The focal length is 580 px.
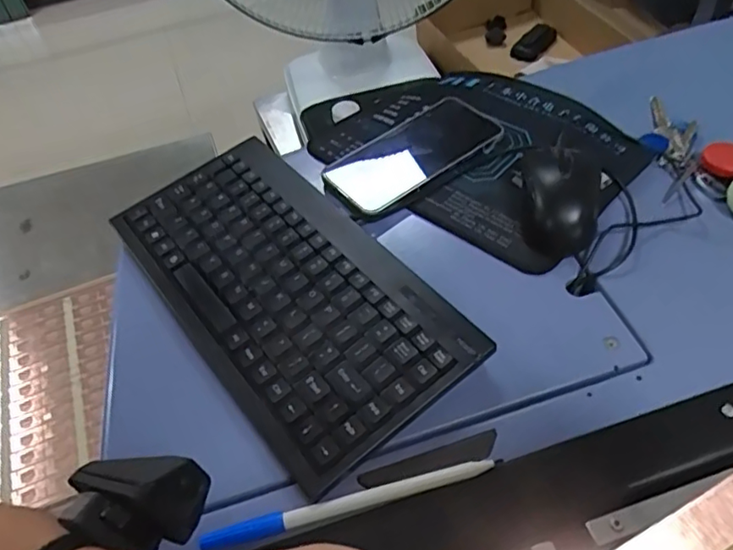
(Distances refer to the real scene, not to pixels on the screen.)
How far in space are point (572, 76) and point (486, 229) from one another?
8.64 inches

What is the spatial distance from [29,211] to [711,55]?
953 mm

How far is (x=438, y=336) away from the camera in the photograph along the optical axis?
37.3cm

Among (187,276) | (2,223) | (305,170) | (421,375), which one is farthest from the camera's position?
(2,223)

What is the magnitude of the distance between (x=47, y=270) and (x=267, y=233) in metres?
0.555

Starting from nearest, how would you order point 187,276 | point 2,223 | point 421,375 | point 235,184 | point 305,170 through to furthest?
point 421,375 < point 187,276 < point 235,184 < point 305,170 < point 2,223

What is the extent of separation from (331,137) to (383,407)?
299 millimetres

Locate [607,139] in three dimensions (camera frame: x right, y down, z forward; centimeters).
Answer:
(21.9, -12.4, 52.5)

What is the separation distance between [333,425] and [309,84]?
82.4 centimetres

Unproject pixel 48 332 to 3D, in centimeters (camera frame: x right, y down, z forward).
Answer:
(-42.7, 7.8, 77.5)

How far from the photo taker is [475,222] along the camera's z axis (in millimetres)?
468

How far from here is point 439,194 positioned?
1.612ft

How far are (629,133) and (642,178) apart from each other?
6.8 centimetres

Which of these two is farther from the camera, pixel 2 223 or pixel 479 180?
pixel 2 223

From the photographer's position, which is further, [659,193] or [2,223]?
[2,223]

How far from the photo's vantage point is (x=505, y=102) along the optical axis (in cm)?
56.3

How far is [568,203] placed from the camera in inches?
17.19

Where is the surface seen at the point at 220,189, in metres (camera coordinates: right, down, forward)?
(-0.120, -0.070, 0.475)

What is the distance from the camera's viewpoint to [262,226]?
44.6 centimetres

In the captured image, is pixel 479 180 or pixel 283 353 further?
pixel 479 180

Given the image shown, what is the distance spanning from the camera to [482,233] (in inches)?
18.14

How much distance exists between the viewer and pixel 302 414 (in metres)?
0.349

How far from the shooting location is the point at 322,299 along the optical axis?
39.8 cm
